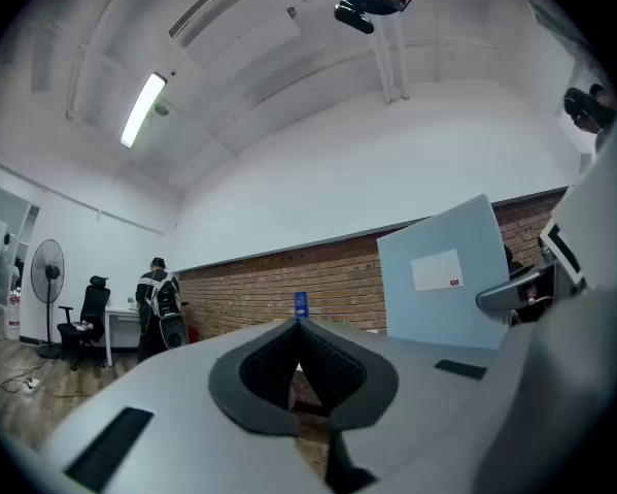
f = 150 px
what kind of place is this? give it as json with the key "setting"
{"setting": "indoor office or workshop"}

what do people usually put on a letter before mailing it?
a postage stamp

Tell me the distance from the viewpoint to the spot at x=313, y=123. [cm] A rough figure will do.
I'd estimate 152 centimeters.

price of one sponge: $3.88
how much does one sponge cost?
one sponge costs $3.88.

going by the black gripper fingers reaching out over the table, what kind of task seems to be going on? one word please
manipulation

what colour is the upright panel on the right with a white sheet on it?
the panel is light blue.

